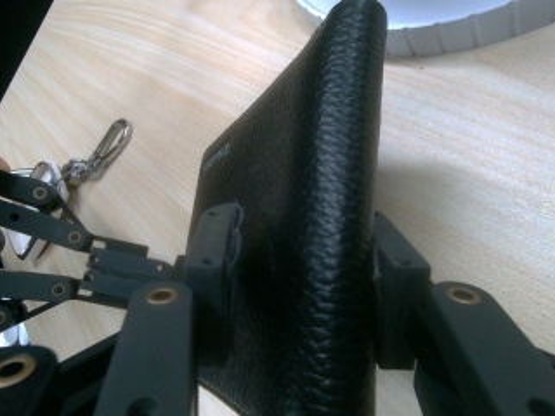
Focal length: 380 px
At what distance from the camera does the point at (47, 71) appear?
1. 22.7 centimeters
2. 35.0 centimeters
2
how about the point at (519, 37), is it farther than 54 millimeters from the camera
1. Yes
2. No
1
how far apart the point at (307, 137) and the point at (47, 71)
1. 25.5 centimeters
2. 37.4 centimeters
2
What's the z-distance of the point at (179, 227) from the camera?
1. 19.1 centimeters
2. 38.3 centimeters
1
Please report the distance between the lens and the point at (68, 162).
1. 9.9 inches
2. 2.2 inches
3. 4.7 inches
1
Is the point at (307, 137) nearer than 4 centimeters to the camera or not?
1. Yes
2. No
2
